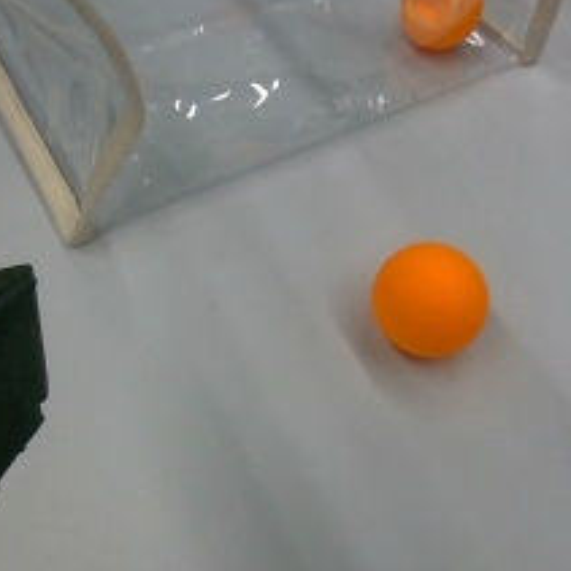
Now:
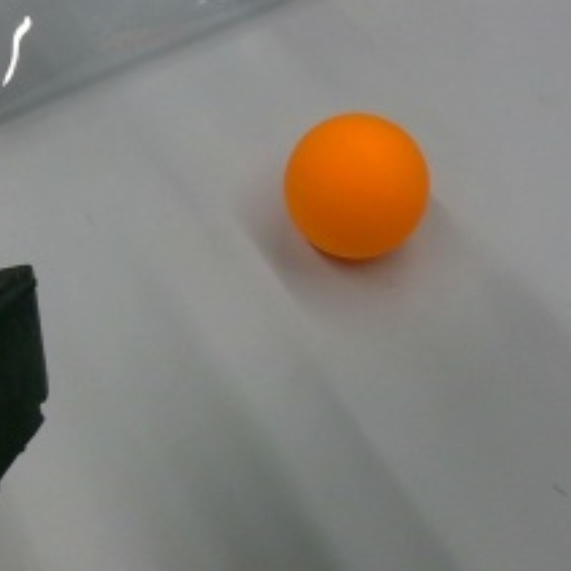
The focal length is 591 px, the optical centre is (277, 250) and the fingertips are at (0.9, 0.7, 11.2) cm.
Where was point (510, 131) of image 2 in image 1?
[553, 250]
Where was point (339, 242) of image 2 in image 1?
[414, 342]
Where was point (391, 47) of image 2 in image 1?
[455, 169]
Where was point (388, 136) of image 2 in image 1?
[456, 261]
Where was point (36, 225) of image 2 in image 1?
[167, 308]
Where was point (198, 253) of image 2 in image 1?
[299, 343]
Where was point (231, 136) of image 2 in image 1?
[324, 242]
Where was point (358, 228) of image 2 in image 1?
[430, 332]
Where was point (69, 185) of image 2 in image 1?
[194, 275]
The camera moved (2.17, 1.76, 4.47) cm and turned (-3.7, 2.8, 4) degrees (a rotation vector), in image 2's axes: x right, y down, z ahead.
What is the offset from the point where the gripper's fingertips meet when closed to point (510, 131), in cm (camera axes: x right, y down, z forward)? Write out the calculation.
Same point in image 1: (553, 250)
Lens distortion: small
With the camera's turn undone = (553, 250) rotated by (3.7, -2.8, -4) degrees = (517, 194)
Disparity in y = 194 - 131 = 63 px
Pixels from centre = 194 - 250 = -56 px
Depth = (focal length * move down - pixels from centre * move ahead) / disparity = (591 * 1.76 - (-56) * 4.47) / 63 = (1040.16 - (-250.32)) / 63 = 1290.48 / 63 = 20.5 cm
Right of the camera = (x - centre x) * depth / focal length = (510 - 277) * 20.5 / 591 = 8.1 cm
Down from the camera = (y - centre y) * depth / focal length = (131 - 250) * 20.5 / 591 = -4.1 cm
Offset = (right, down, depth) - fingertips = (8.1, -4.1, 20.5) - (0.9, 0.7, 11.2) = (7.2, -4.8, 9.3) cm
Between the fingers? no
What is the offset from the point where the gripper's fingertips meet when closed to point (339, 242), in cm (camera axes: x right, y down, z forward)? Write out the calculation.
Same point in image 1: (414, 342)
Lens distortion: small
With the camera's turn undone = (414, 342) rotated by (3.7, -2.8, -4) degrees = (388, 294)
Disparity in y = 294 - 242 = 52 px
Pixels from centre = 294 - 250 = 44 px
Depth = (focal length * move down - pixels from centre * move ahead) / disparity = (591 * 1.76 - 44 * 4.47) / 52 = (1040.16 - 196.68) / 52 = 843.48 / 52 = 16.2 cm
Right of the camera = (x - centre x) * depth / focal length = (339 - 277) * 16.2 / 591 = 1.7 cm
Down from the camera = (y - centre y) * depth / focal length = (242 - 250) * 16.2 / 591 = -0.2 cm
Offset = (right, down, depth) - fingertips = (1.7, -0.2, 16.2) - (0.9, 0.7, 11.2) = (0.8, -0.9, 5.0) cm
Between the fingers? no
